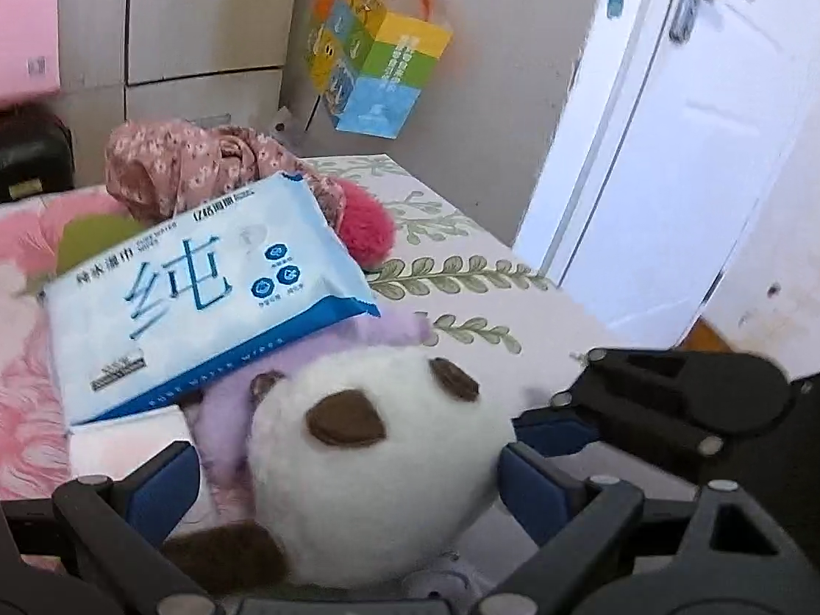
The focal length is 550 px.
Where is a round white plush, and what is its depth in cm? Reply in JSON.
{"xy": [355, 516], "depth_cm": 13.1}
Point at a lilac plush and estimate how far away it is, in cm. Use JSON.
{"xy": [220, 427], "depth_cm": 18.2}
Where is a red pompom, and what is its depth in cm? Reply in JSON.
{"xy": [367, 227], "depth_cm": 27.1}
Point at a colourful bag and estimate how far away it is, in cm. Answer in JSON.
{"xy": [371, 58], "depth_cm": 65.5}
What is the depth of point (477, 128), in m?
0.688
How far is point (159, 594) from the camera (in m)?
0.063
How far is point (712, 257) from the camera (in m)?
1.074
